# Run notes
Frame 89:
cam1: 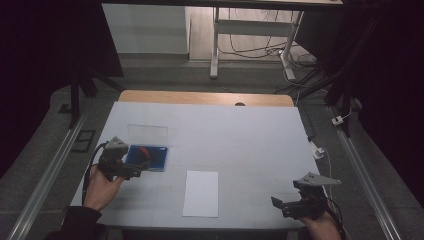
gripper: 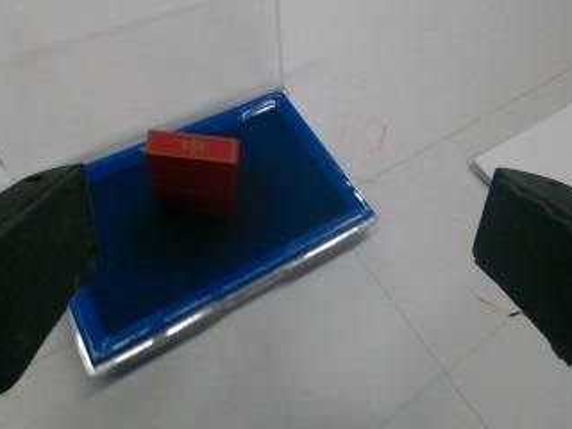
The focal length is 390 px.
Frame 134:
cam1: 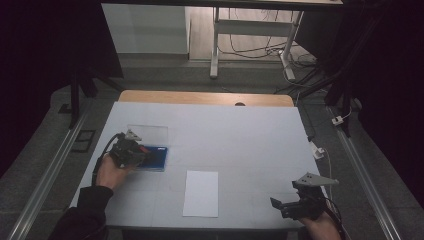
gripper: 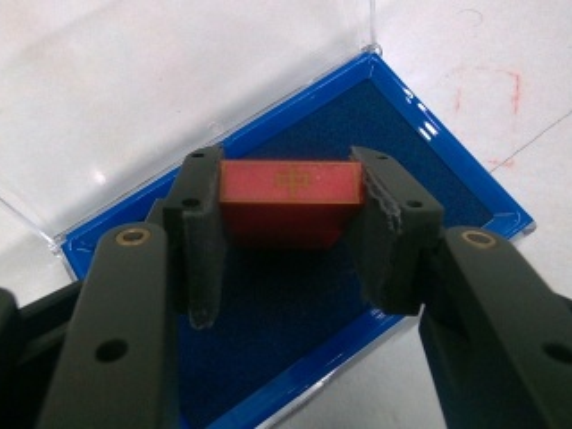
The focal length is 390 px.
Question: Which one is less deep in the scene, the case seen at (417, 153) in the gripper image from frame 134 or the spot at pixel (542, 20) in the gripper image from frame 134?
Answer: case seen at (417, 153) in the gripper image from frame 134

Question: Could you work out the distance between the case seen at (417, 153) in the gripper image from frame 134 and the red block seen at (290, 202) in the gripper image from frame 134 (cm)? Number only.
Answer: 6.3

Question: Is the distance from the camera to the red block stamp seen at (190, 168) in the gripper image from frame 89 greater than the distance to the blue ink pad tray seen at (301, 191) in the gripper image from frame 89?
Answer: No.

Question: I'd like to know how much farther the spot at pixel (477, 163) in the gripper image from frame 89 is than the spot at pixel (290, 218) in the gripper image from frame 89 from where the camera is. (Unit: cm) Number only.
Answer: 4.7

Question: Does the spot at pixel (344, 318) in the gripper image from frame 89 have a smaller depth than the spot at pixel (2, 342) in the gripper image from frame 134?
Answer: No.

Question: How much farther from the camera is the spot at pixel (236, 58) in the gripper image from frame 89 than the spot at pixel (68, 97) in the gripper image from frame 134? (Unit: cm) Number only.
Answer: 7.6

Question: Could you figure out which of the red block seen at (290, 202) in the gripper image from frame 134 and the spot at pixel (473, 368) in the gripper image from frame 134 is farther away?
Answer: red block seen at (290, 202) in the gripper image from frame 134

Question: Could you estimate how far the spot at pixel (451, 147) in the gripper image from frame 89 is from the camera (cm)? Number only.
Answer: 22.8

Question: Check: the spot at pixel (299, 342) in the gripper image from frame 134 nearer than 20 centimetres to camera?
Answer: Yes.

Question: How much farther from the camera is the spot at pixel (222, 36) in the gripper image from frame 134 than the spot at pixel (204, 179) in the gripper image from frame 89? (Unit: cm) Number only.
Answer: 2.4

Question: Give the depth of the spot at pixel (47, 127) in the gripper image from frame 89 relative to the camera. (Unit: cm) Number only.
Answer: 18.9

